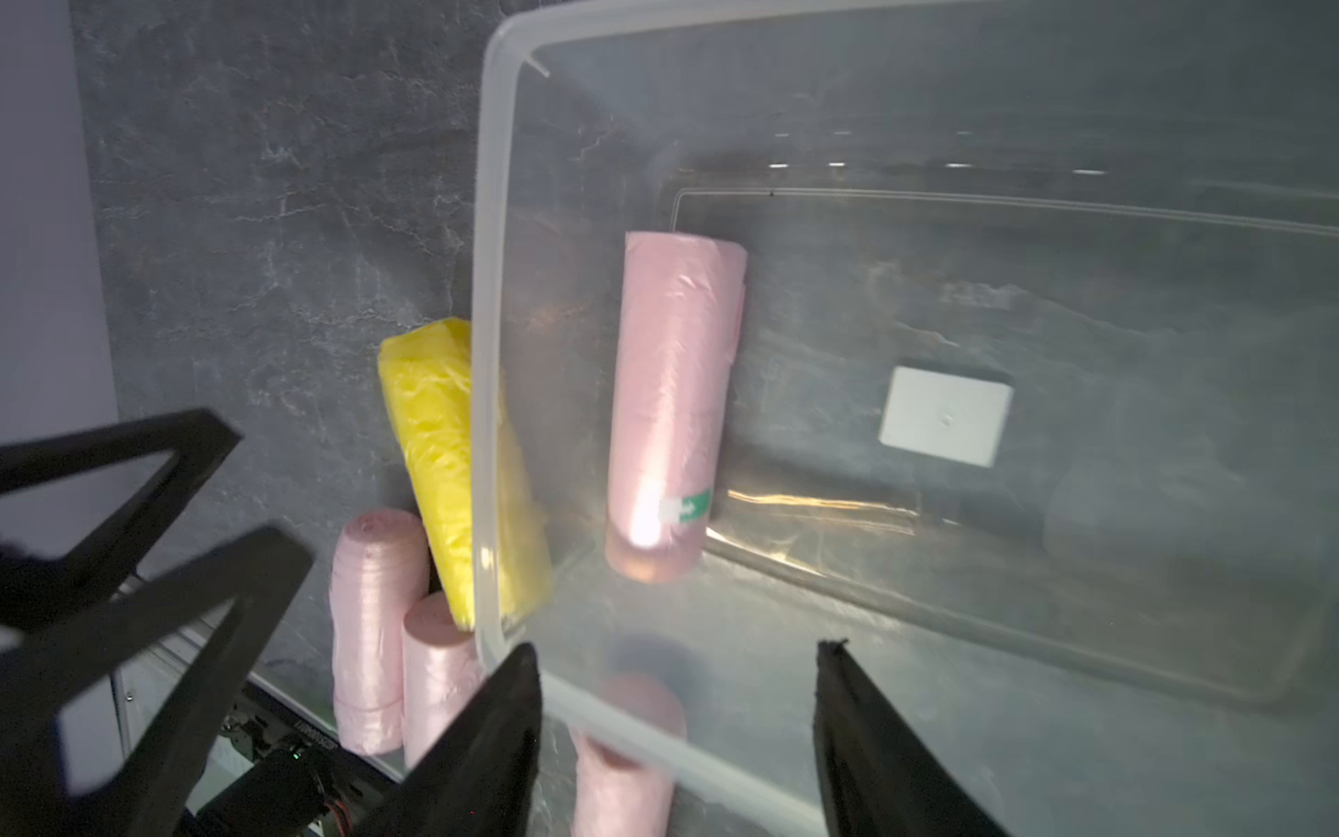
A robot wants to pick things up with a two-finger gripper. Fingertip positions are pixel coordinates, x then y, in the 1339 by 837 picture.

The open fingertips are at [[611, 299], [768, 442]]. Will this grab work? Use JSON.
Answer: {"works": true}

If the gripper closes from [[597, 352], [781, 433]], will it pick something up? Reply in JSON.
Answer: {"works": true}

